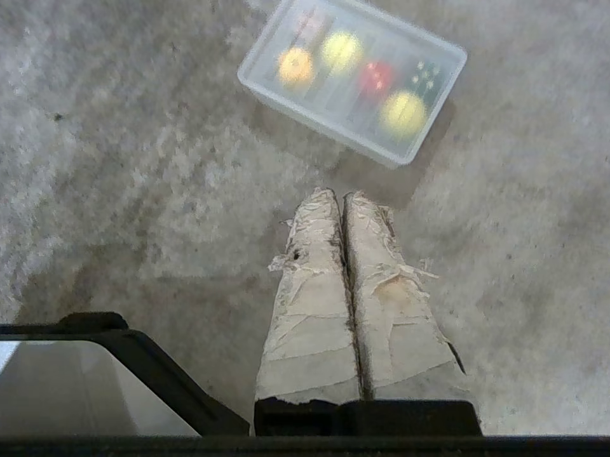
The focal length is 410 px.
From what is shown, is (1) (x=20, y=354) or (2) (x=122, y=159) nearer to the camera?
(1) (x=20, y=354)

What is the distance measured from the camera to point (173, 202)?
0.631m

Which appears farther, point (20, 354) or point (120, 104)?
point (120, 104)

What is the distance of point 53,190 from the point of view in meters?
0.646

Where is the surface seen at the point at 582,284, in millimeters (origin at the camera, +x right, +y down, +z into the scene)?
(398, 80, 578)

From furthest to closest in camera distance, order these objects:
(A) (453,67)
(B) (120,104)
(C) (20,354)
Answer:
(B) (120,104)
(A) (453,67)
(C) (20,354)

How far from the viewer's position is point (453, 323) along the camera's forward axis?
0.583 metres

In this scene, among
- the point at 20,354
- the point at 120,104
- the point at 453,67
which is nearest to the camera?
the point at 20,354

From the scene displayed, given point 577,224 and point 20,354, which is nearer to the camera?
point 20,354

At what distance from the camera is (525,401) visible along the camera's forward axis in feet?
1.853

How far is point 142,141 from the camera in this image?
64.5 cm

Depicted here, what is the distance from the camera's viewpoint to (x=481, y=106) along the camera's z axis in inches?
24.14

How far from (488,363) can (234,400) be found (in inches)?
14.55

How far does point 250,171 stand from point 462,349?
407 millimetres

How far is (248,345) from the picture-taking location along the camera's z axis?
1.970 ft

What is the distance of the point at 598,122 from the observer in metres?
0.602

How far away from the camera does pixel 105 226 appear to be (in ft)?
2.079

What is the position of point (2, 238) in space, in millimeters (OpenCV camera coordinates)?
(-483, 16, 643)

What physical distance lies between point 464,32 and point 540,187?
0.871 feet

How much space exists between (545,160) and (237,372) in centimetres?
55.2

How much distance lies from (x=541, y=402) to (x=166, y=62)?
2.496 ft

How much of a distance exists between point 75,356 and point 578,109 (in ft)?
2.373

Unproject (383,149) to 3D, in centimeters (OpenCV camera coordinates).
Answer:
(10.5, -10.6, 54.8)
